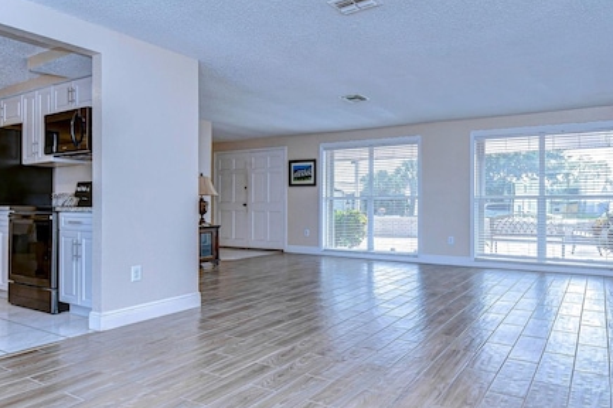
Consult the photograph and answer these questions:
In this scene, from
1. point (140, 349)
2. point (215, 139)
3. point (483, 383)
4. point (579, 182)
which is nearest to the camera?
point (483, 383)

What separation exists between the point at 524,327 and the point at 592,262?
3167 mm

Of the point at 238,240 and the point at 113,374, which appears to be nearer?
the point at 113,374

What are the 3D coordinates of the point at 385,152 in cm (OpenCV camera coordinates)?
(140, -90, 728)

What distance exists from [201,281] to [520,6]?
4.43 metres

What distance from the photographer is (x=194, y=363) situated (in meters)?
2.62

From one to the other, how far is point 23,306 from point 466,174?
5599 millimetres

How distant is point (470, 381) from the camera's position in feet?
7.12

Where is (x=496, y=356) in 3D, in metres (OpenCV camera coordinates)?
(1.18, 0.94, 2.51)

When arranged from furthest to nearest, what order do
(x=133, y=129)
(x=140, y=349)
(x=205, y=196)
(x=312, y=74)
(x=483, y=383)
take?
1. (x=205, y=196)
2. (x=312, y=74)
3. (x=133, y=129)
4. (x=140, y=349)
5. (x=483, y=383)

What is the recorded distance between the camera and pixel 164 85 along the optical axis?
379 cm

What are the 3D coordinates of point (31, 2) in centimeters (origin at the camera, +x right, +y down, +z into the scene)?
(-174, -130, 297)

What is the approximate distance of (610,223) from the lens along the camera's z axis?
5.20m

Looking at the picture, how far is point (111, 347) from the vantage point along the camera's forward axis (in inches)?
117

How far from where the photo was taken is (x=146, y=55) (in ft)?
12.0

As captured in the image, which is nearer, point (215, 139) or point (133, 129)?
point (133, 129)

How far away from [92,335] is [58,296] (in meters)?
0.91

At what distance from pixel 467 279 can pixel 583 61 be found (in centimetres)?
276

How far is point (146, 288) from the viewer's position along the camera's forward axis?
3676 mm

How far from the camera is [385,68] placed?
401 cm

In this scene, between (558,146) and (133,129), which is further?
(558,146)

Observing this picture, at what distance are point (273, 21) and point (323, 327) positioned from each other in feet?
7.46

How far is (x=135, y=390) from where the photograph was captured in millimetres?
2284
